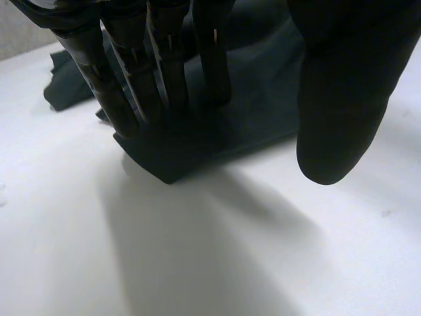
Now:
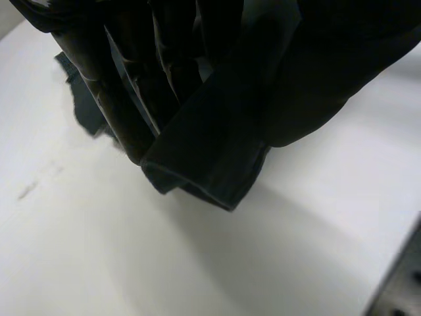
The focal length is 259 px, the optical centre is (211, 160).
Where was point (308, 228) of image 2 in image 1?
out of view
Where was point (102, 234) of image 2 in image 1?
out of view
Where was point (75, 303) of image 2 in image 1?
out of view
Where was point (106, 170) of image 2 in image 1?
[58, 232]
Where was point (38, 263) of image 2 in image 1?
out of view
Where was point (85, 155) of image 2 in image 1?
[47, 194]
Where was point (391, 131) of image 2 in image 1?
out of view
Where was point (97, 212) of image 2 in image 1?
out of view
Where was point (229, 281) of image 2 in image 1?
out of view
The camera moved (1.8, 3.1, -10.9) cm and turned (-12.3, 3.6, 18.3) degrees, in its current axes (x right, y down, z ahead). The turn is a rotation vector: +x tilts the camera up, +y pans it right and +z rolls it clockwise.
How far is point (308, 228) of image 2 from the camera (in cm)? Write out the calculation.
In image 1: out of view, so can't triangulate
Estimated depth ~ 18.6 cm
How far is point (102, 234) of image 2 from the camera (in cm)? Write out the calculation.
In image 1: out of view, so can't triangulate
Estimated depth ~ 23.9 cm
